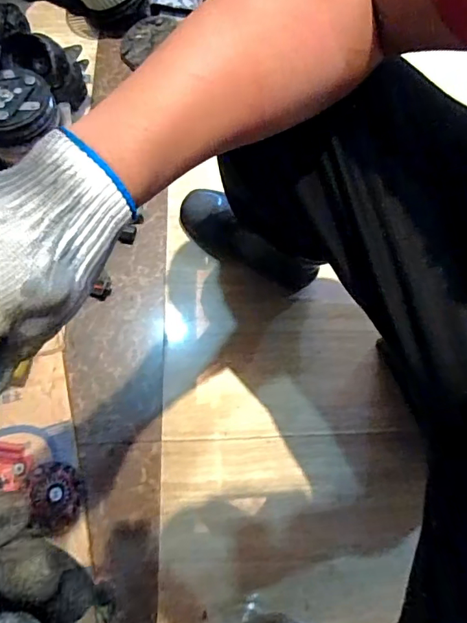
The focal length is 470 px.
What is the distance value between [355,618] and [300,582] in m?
0.073

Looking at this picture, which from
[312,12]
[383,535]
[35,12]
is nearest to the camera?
[312,12]

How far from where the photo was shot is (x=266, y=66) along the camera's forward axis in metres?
0.237

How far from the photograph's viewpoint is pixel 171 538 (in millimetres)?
695

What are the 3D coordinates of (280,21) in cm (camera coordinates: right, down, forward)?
(2.6, -16.0, 23.0)

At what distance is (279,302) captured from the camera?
30.11 inches

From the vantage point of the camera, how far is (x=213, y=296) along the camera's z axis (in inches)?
30.05

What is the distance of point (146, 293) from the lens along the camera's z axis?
770mm

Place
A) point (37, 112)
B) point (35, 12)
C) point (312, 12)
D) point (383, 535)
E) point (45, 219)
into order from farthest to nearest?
1. point (35, 12)
2. point (383, 535)
3. point (37, 112)
4. point (312, 12)
5. point (45, 219)

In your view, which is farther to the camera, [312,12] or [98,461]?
[98,461]

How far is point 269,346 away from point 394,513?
0.267m

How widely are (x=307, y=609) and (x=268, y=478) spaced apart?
147 mm

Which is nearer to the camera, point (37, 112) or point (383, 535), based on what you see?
point (37, 112)

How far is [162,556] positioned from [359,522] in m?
0.258

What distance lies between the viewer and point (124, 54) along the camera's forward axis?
707 mm

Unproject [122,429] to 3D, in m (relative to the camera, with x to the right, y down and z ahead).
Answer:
(-0.156, 0.150, 0.718)

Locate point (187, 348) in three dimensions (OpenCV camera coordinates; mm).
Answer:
(-70, 42, 750)

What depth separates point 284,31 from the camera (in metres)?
0.231

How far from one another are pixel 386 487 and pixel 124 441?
36.3 centimetres

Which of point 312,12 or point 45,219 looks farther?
point 312,12

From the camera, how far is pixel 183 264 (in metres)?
0.772

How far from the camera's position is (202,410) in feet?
2.394

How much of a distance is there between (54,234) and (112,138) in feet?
0.186
